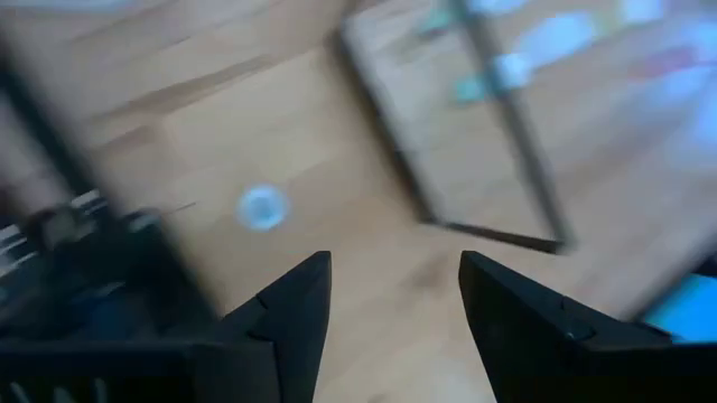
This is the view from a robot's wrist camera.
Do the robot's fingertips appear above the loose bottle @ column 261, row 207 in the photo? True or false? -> False
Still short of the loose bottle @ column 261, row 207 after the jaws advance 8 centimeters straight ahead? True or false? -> True
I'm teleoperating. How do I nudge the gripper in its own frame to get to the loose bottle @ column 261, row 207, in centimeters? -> Left by 10.1 centimeters, then down by 5.8 centimeters, then forward by 20.8 centimeters
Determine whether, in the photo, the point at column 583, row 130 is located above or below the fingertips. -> Above
